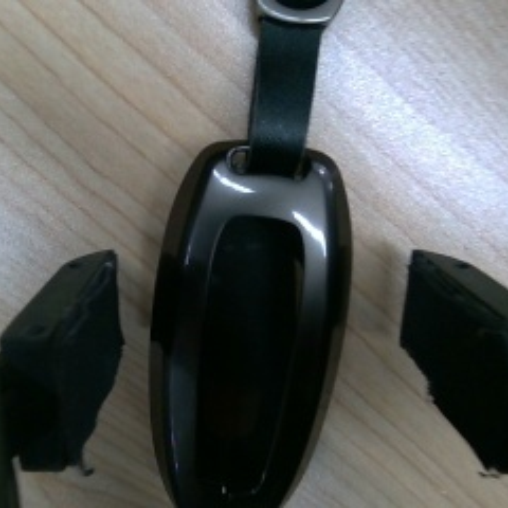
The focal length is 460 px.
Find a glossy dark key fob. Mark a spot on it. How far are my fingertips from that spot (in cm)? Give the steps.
Where the fingertips would meet: pixel (257, 289), depth ≈ 11.2 cm
Glossy dark key fob: pixel (255, 263), depth ≈ 9.3 cm
Ahead = object depth - fingertip depth = 9.3 - 11.2 = -1.9 cm
Right of the fingertips ≈ -0.2 cm
Down from the fingertips ≈ -0.7 cm
Straight-line distance = √(ahead² + right² + down²) = √((-1.9)² + (-0.2)² + (-0.7)²) = 2.0 cm
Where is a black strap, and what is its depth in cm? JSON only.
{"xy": [288, 39], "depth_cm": 9.5}
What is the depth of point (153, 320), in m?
0.093
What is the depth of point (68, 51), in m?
0.101
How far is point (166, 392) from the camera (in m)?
0.098
